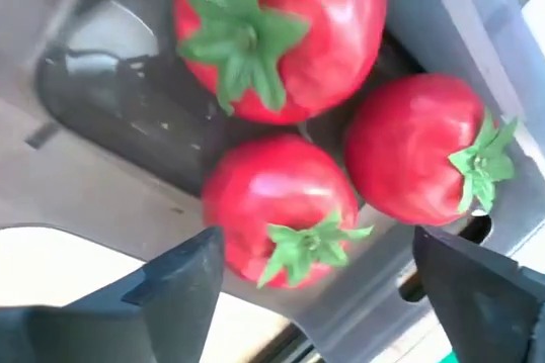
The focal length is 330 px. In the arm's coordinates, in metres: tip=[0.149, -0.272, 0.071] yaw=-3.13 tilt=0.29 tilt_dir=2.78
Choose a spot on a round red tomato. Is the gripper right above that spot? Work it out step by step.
Round red tomato: at (279, 198)
Spot straight below the gripper: (302, 199)
Gap right in the image ≈ -0.009 m
Gap up in the image ≈ 0.001 m
Image right, in the arm's axes = (cos(yaw), sin(yaw)) = (cos(-3.13), sin(-3.13)) = (-1.000, -0.012)
Image up, in the arm's axes = (-sin(yaw), cos(yaw)) = (0.012, -1.000)
Move = gap right × image right + gap up × image up = -0.009 × (-1.000, -0.012) + 0.001 × (0.012, -1.000) = (0.009, -0.001) m
Target = tip + move = (0.149, -0.272) + (0.009, -0.001) = (0.158, -0.273) m
Length of the move = √(0.009² + (-0.001)²) = 0.009 m
Lined up (within 0.02 m)? 0.009 < 0.02, so yes
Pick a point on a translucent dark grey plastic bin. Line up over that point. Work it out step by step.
Translucent dark grey plastic bin: at (100, 134)
Spot straight below the gripper: (302, 199)
Gap right in the image ≈ -0.082 m
Gap up in the image ≈ 0.017 m
Image right, in the arm's axes = (cos(yaw), sin(yaw)) = (cos(-3.13), sin(-3.13)) = (-1.000, -0.012)
Image up, in the arm's axes = (-sin(yaw), cos(yaw)) = (0.012, -1.000)
Move = gap right × image right + gap up × image up = -0.082 × (-1.000, -0.012) + 0.017 × (0.012, -1.000) = (0.082, -0.016) m
Target = tip + move = (0.149, -0.272) + (0.082, -0.016) = (0.231, -0.288) m
Length of the move = √(0.082² + (-0.016)²) = 0.084 m
Already lined up (within 0.02 m)? 0.084 ≥ 0.02, so no
